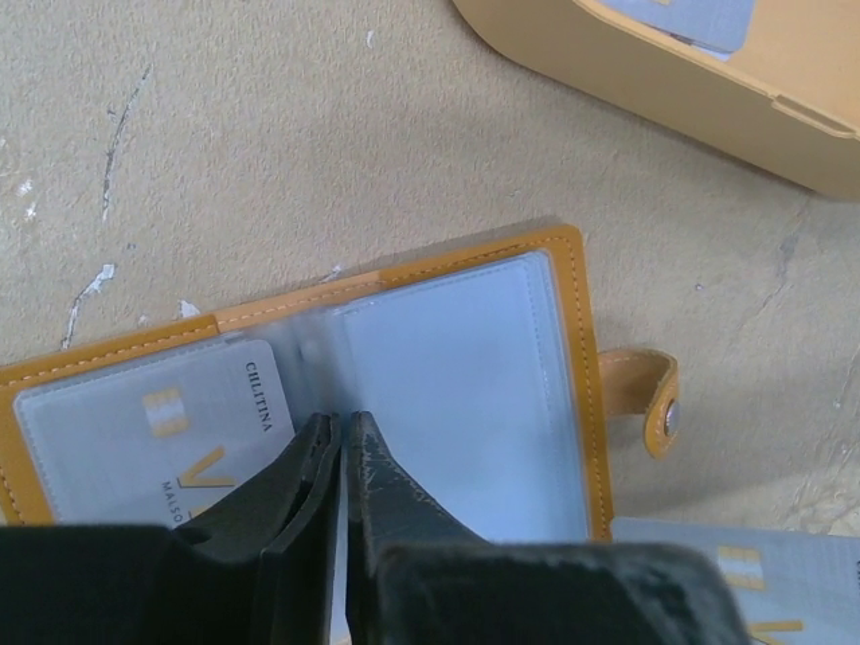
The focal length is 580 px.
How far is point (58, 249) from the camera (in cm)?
13.2
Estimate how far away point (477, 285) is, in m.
0.151
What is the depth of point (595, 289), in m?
0.171
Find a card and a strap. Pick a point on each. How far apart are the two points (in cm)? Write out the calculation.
Card: at (153, 430), depth ≈ 13.6 cm
Strap: at (636, 370), depth ≈ 16.8 cm
Offset across the image ≈ 12.9 cm
Depth offset = 16.8 - 13.6 = 3.2 cm
Distance = sqrt(offset across the image^2 + depth offset^2) = sqrt(12.9^2 + 3.2^2) = 13.3 cm
